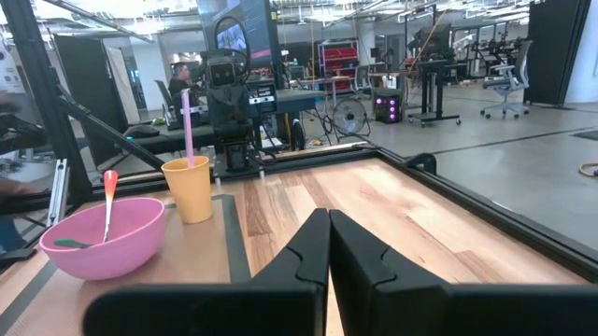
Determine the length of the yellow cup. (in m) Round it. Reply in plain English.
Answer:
The longest measurement of the yellow cup is around 0.12 m.
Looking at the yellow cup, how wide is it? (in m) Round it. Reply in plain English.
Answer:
The yellow cup is roughly 0.06 m across.
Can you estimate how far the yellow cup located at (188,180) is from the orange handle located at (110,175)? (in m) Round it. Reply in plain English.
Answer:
The distance separating the orange handle located at (110,175) and the yellow cup located at (188,180) is roughly 0.12 m.
